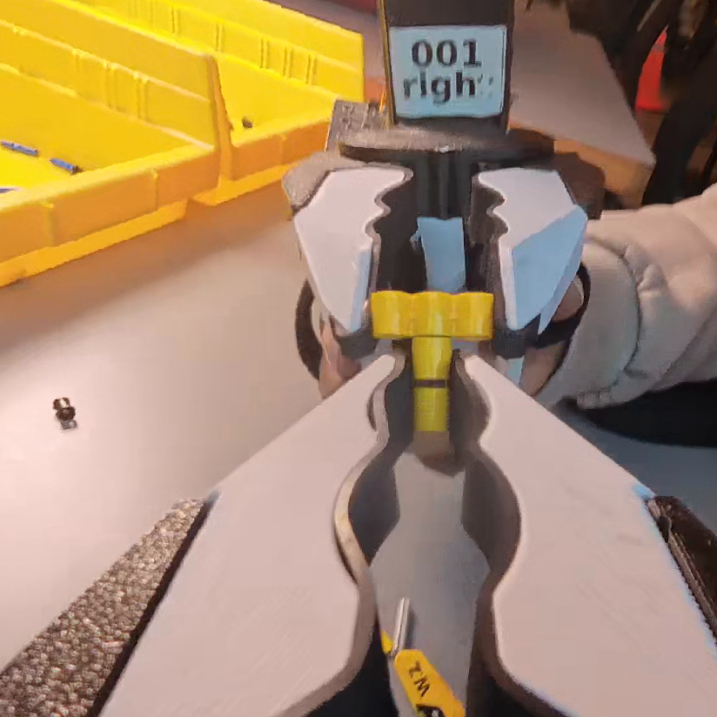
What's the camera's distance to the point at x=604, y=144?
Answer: 705 mm
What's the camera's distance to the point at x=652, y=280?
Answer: 343 mm
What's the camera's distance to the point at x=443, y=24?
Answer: 244 mm
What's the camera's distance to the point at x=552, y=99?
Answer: 853 mm
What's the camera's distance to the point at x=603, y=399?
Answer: 368 mm
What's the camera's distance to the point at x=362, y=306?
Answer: 140 mm
